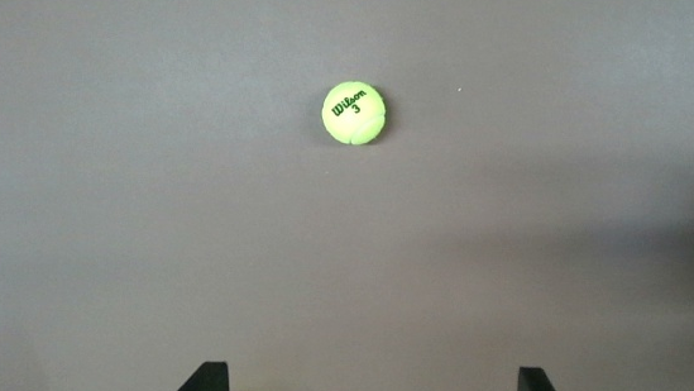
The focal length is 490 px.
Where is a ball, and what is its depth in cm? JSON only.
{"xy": [353, 114], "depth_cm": 51.5}
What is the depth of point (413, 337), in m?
0.626
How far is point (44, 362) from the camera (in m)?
0.643
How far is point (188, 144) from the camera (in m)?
0.587
